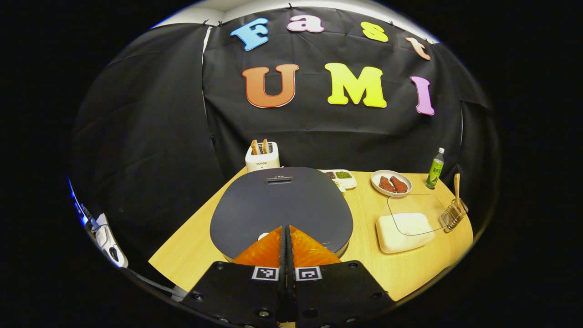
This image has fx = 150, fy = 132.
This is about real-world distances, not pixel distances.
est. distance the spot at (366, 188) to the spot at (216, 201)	60.5 centimeters
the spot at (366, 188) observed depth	53.8 centimeters
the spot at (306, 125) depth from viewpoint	77.0 centimeters
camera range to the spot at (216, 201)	49.3 centimeters
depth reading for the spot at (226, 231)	15.0 centimeters
